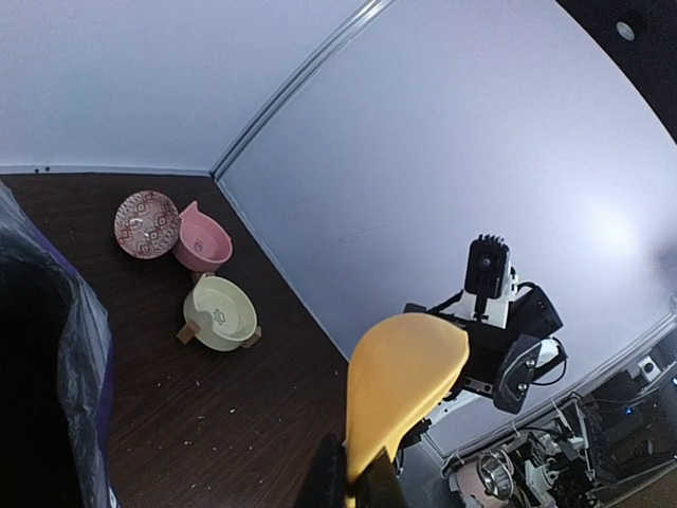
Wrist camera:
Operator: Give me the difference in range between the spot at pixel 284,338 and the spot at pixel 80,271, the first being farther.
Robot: 11.0 inches
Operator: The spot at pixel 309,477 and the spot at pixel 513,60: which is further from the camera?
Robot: the spot at pixel 513,60
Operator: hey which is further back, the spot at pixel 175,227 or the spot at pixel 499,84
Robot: the spot at pixel 499,84
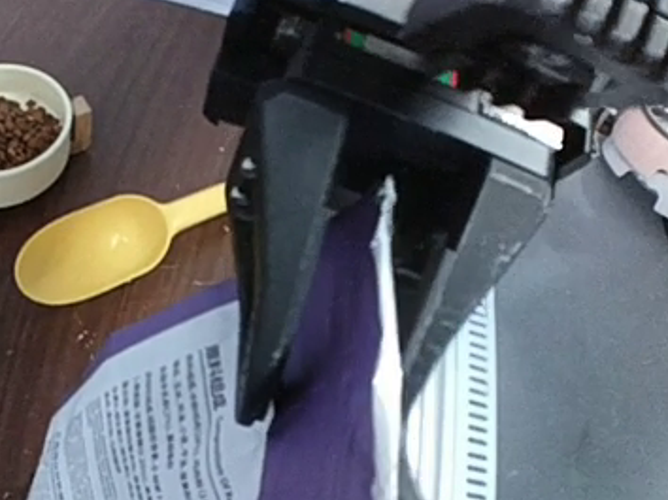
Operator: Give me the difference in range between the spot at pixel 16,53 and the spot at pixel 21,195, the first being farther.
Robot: 4.5 inches
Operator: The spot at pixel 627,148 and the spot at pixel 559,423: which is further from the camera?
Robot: the spot at pixel 627,148
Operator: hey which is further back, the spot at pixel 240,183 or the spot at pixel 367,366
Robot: the spot at pixel 240,183
